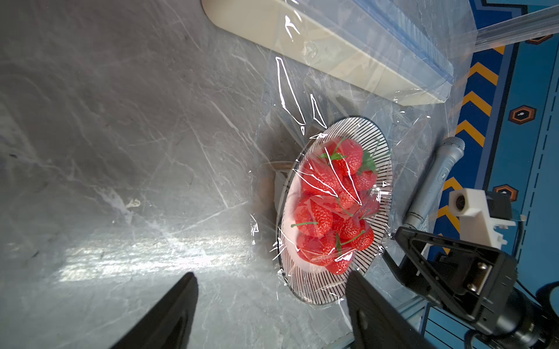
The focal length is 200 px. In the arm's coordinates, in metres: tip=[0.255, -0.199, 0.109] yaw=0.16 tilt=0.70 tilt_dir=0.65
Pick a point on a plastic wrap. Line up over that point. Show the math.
Plastic wrap: at (325, 110)
Going straight down, the gripper lands at: (209, 219)
Gap right in the image ≈ 0.142 m
Gap up in the image ≈ 0.096 m
Image right, in the arm's axes = (cos(yaw), sin(yaw)) = (cos(0.16), sin(0.16)) = (0.987, 0.159)
Image up, in the arm's axes = (-sin(yaw), cos(yaw)) = (-0.159, 0.987)
Move = gap right × image right + gap up × image up = 0.142 × (0.987, 0.159) + 0.096 × (-0.159, 0.987) = (0.125, 0.117) m
Goal = tip + move = (0.255, -0.199) + (0.125, 0.117) = (0.380, -0.082) m
Length of the move = √(0.125² + 0.117²) = 0.171 m
Lined up already (within 0.02 m)? 0.171 ≥ 0.02, so no
